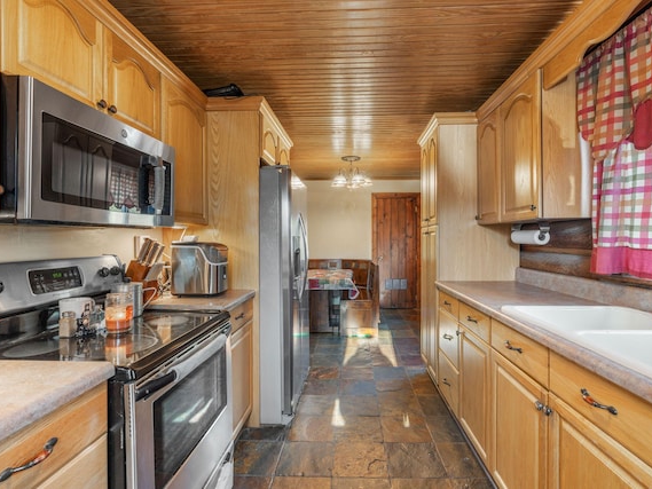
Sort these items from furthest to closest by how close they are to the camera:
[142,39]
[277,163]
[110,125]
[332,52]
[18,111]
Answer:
[277,163]
[332,52]
[142,39]
[110,125]
[18,111]

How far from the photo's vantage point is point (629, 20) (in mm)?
1443

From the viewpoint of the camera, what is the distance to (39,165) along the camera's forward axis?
1068 mm

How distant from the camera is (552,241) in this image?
2.17 metres

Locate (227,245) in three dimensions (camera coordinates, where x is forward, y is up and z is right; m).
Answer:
(2.31, -0.01, -0.64)

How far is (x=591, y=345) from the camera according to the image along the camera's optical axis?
3.19 feet

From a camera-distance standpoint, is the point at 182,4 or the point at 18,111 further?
the point at 182,4

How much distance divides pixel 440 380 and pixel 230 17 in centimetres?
260

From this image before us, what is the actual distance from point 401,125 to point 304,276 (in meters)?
1.74

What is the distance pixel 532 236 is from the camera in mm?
2104

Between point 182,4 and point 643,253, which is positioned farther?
point 182,4

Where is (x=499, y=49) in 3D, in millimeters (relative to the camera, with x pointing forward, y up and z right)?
(1999, 1118, 994)

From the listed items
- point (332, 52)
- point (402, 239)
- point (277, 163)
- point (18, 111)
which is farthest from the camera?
point (402, 239)

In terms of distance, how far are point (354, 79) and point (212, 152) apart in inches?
42.3

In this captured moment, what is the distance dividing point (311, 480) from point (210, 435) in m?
0.62

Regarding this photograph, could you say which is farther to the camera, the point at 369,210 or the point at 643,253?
the point at 369,210

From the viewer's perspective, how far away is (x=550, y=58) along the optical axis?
1674 mm

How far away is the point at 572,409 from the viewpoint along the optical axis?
1.04 meters

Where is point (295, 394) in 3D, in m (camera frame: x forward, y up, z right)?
(2.44, -1.03, -0.21)

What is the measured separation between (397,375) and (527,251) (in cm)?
148

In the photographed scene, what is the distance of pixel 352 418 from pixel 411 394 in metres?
0.58

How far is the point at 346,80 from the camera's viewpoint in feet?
7.97

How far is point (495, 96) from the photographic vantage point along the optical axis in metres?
2.21
